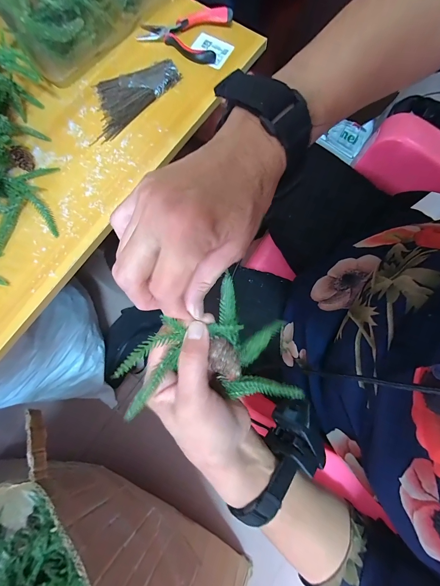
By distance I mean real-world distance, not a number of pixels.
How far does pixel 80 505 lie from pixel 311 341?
400mm

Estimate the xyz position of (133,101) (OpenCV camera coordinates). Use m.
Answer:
(-0.122, -0.270, 0.362)

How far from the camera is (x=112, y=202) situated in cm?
34.2

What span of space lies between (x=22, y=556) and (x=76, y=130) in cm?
100.0

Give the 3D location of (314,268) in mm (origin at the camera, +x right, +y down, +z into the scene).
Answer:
(169, -44, 460)

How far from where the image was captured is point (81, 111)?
367 mm

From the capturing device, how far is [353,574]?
0.222m

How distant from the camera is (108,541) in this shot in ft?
1.173

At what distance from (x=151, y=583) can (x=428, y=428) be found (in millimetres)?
435

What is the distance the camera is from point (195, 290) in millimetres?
172

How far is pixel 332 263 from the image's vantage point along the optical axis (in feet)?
1.491

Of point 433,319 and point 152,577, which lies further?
point 152,577

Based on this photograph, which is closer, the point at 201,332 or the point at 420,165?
the point at 201,332

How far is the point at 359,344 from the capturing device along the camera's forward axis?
0.255 meters

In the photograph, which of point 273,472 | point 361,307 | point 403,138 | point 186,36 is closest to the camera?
point 273,472

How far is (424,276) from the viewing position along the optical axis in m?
0.237

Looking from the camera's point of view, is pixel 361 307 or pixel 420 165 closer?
pixel 361 307

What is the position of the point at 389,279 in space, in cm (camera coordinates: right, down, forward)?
(17.5, -1.4, 26.5)

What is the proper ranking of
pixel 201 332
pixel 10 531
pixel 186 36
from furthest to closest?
pixel 10 531
pixel 186 36
pixel 201 332

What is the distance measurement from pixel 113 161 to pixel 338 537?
48.5cm

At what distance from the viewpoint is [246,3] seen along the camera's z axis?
1.718ft

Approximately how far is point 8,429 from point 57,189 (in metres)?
0.702

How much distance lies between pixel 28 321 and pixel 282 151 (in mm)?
341
